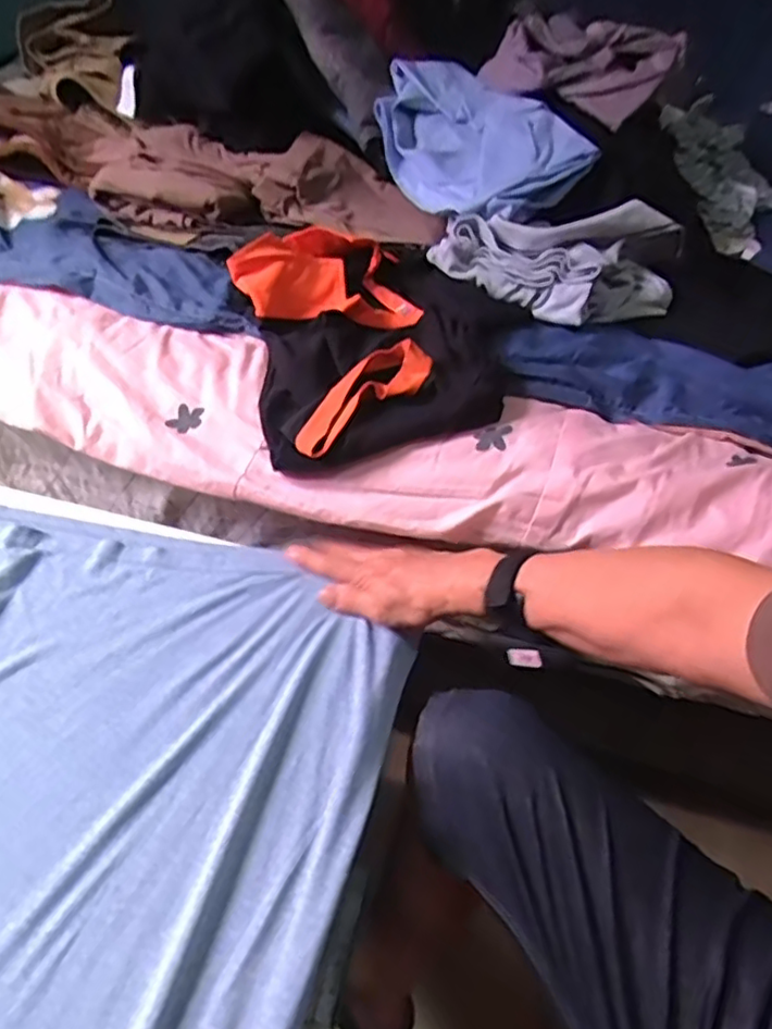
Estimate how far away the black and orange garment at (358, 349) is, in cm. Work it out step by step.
Endpoints: (255, 314), (525, 315)
Real span ≈ 27.0 cm
Span in the image = sqrt((525 - 255)^2 + (315 - 314)^2) = 270 px
Focal length ≈ 690 px
Depth = focal length * real span / span in the image = 690 * 27.0 / 270 = 69.0 cm
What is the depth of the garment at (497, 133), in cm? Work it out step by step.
Endpoints: (375, 103), (570, 191)
Real span ≈ 26.3 cm
Span in the image = sqrt((570 - 375)^2 + (191 - 103)^2) = 214 px
Depth = focal length * real span / span in the image = 690 * 26.3 / 214 = 84.8 cm
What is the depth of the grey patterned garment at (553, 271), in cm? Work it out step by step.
Endpoints: (428, 261), (681, 239)
Real span ≈ 27.2 cm
Span in the image = sqrt((681 - 428)^2 + (261 - 239)^2) = 254 px
Depth = focal length * real span / span in the image = 690 * 27.2 / 254 = 73.9 cm
